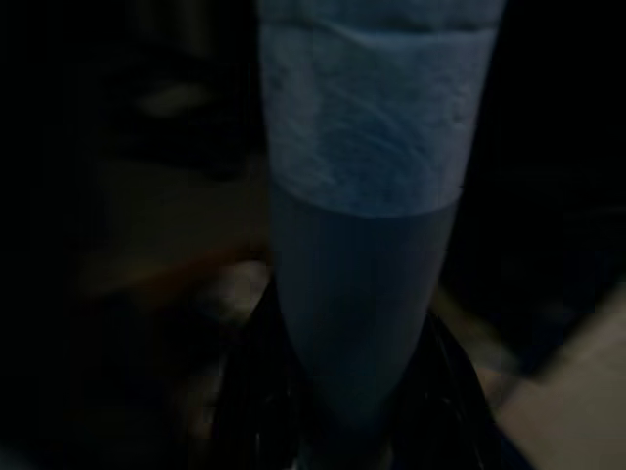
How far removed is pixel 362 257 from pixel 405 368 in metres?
0.025

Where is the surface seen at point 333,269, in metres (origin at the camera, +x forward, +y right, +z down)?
(0.055, 0.002, 0.005)

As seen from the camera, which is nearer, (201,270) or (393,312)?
(393,312)

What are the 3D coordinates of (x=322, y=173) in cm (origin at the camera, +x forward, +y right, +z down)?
(5.3, 0.0, -0.8)

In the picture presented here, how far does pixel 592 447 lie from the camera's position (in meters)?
0.780

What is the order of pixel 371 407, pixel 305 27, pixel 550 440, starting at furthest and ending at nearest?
pixel 550 440 → pixel 371 407 → pixel 305 27

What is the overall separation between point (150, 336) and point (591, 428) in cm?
95.3

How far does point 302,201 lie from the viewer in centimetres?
5.5

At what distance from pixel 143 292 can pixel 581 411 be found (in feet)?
3.137

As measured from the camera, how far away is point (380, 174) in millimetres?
52

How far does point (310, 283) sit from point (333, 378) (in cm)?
1.8

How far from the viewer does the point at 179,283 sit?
0.886 metres

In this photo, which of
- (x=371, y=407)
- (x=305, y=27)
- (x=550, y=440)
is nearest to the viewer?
(x=305, y=27)

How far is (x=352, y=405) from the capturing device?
0.222ft

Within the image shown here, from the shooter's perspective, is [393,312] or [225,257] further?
[225,257]

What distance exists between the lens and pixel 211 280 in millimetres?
921

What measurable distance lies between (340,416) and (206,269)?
0.875 meters

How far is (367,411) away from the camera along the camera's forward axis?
6.9 cm

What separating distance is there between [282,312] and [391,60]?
4.1cm

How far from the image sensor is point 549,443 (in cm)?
78.0

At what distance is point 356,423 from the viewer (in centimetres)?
7.0

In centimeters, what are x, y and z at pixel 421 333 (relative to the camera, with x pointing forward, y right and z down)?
(6.8, 1.8, 1.7)

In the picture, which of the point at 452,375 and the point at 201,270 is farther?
the point at 201,270
